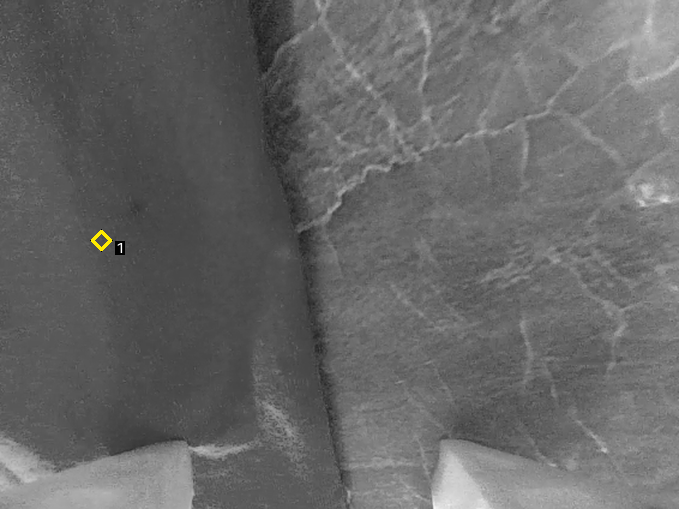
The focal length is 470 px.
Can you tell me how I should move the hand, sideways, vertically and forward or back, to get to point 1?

Left: 3.3 centimeters; up: 4.6 centimeters; forward: 0.2 centimeters.

